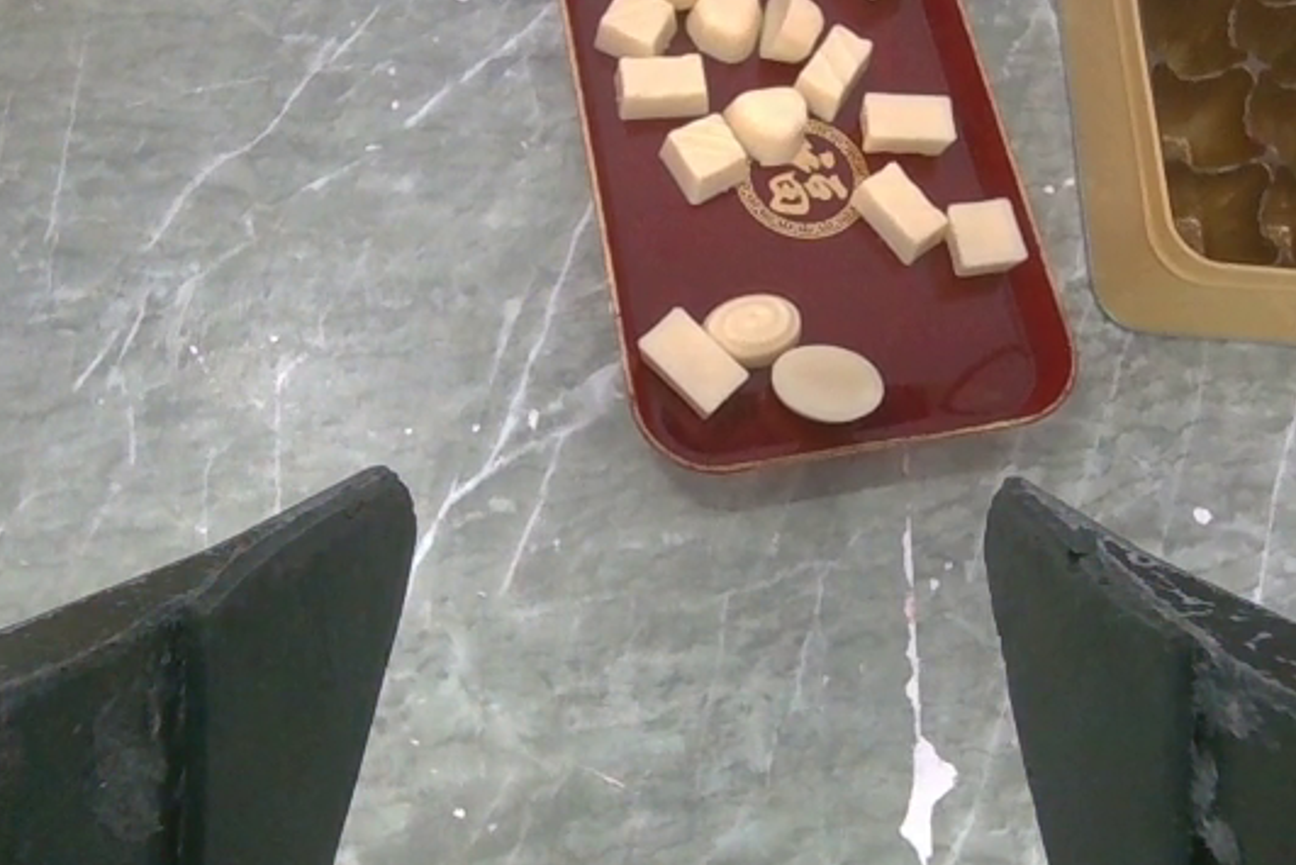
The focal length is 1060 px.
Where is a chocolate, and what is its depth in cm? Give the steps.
Location: (780, 144)
Opposite edges: (743, 92), (798, 147)
Size in pixels = √((798 − 743)² + (147 − 92)²) = 78 px
Actual size ≈ 3.1 cm
Distance = focal length × actual size / size in pixels = 1060 × 3.1 / 78 = 42.1 cm
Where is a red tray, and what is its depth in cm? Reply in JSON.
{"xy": [978, 417], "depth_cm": 39.6}
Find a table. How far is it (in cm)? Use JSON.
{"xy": [76, 266], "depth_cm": 36.9}
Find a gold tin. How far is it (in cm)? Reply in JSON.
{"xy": [1267, 298], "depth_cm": 39.3}
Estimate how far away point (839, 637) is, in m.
0.363
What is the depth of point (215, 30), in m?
0.409
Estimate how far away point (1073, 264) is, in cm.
43.1
